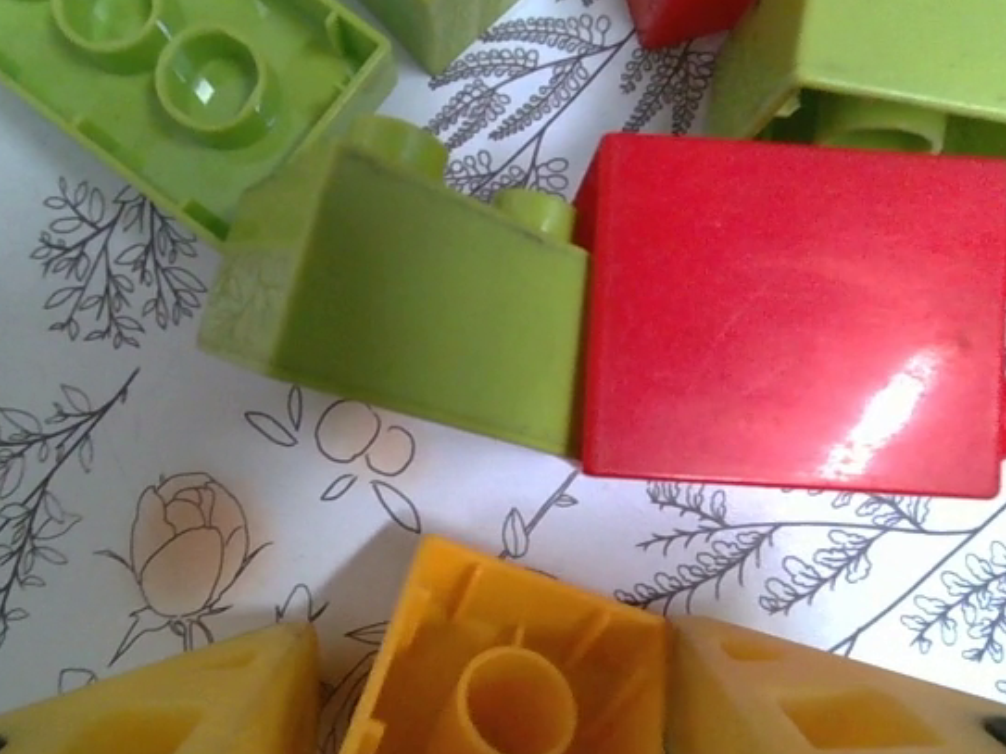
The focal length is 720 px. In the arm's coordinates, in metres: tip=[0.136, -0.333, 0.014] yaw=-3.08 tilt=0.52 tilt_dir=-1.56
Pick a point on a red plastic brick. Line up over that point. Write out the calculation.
Red plastic brick: at (797, 321)
Where the gripper would land: (492, 650)
Offset right in the image ~ 0.027 m
Offset up in the image ~ 0.037 m
Image right, in the arm's axes = (cos(yaw), sin(yaw)) = (cos(-3.08), sin(-3.08)) = (-0.998, -0.062)
Image up, in the arm's axes = (-sin(yaw), cos(yaw)) = (0.062, -0.998)
Move = offset right * image right + offset up * image up = 0.027 * (-0.998, -0.062) + 0.037 * (0.062, -0.998) = (-0.025, -0.039) m
Target = tip + move = (0.136, -0.333) + (-0.025, -0.039) = (0.111, -0.372) m
Distance to move = sqrt((-0.025)**2 + (-0.039)**2) = 0.046 m
Already lined up (within 0.02 m)? 0.046 >= 0.02, so no
